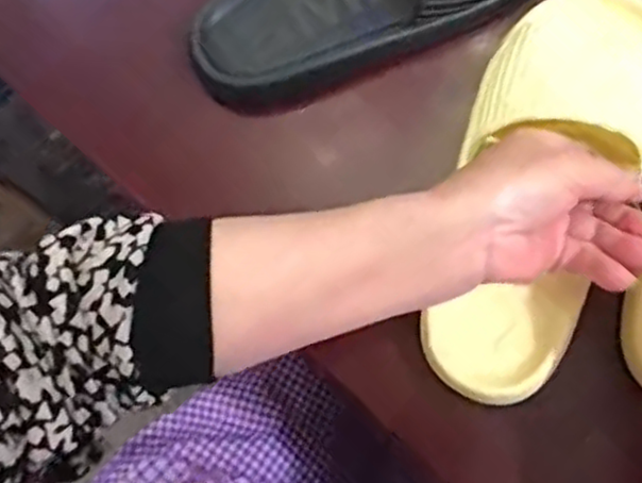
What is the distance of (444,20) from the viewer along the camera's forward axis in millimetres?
466

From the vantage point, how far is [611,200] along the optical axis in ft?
1.236

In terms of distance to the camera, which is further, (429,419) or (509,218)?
(429,419)

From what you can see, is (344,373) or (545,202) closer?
(545,202)

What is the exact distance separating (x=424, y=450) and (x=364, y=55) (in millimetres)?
320

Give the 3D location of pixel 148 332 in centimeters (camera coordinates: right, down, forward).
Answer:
(-8.3, 4.4, 37.9)

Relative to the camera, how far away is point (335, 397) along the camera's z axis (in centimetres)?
62.9

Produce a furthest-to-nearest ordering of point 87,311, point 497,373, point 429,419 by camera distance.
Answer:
point 429,419, point 497,373, point 87,311

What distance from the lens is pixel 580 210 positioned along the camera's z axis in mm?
395

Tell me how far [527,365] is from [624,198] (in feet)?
0.344

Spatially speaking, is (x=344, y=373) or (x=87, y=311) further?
(x=344, y=373)

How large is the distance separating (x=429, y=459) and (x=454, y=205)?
319 mm

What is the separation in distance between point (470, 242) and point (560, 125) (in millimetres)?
94

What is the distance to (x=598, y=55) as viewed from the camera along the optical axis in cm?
45.5

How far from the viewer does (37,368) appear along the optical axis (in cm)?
33.3

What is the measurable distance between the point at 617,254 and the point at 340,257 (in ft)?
0.480

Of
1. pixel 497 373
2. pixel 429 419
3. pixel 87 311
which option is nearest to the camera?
pixel 87 311

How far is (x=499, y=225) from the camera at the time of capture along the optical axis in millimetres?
345

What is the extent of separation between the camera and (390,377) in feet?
2.039

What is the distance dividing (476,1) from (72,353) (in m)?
0.318

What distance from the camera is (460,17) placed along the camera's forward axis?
469 mm

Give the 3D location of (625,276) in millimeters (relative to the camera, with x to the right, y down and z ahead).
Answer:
(154, 17, 361)

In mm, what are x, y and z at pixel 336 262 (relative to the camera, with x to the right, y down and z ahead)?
(9, 9, 352)
